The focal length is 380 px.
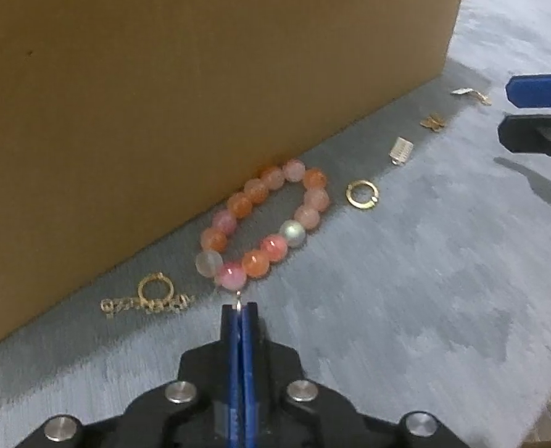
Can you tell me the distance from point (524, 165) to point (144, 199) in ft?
0.587

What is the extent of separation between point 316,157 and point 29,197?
117 millimetres

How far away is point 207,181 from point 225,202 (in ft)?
0.056

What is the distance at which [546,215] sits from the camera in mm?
146

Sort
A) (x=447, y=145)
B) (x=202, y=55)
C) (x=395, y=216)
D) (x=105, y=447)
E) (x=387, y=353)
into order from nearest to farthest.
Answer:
(x=105, y=447), (x=202, y=55), (x=387, y=353), (x=395, y=216), (x=447, y=145)

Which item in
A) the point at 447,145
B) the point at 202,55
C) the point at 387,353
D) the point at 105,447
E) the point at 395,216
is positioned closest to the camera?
the point at 105,447

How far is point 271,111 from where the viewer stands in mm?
131

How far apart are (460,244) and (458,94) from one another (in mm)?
110

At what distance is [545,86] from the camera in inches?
5.95

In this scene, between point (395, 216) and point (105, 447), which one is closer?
point (105, 447)

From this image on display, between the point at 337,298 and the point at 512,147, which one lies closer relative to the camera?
the point at 337,298

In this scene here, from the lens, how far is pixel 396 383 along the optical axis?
0.108 metres

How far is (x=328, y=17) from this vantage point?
0.115 m

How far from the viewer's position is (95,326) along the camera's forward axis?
4.70 inches

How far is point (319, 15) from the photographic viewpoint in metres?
0.111

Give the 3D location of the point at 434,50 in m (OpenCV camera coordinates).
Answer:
(0.091, -0.096, 0.185)

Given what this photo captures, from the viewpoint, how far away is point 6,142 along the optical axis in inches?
2.82

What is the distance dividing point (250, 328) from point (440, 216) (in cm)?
9.2

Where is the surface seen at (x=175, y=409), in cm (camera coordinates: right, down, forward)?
(-1.9, 3.8, 6.9)

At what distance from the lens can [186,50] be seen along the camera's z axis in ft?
0.295

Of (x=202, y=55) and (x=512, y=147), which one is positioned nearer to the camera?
(x=202, y=55)

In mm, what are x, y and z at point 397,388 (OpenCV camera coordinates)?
(39, 51, 107)
